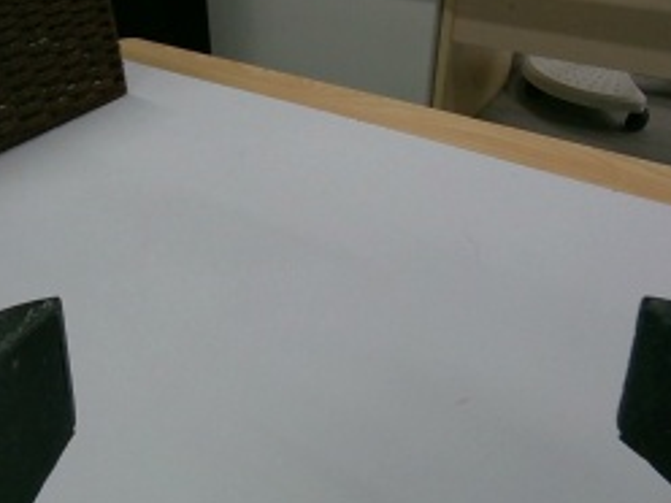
Measure the straight-line distance from point (572, 320) to point (553, 498). [inches]
Answer:
About 4.2 inches.
At what distance from the camera does point (572, 320) appear (inches)?
Answer:
About 12.2 inches.
Point (415, 66) and point (648, 339): distance (inches)?
Answer:
About 60.9 inches.
Guess how far point (648, 339) is from the lens. [inches]
Answer:
About 3.5 inches.
Could you estimate how far point (553, 498) is from the camera (inches)?
Answer:
About 9.1 inches.
State how much farther from the camera point (372, 14) is than point (258, 452). [inches]
Answer:
About 50.4 inches.
Judging from the image, how far is point (469, 279) from point (258, 452) (inches)?
Answer:
About 6.2 inches.
Hey, which is nearer the camera, point (415, 66) or point (469, 279)?
Answer:
Point (469, 279).
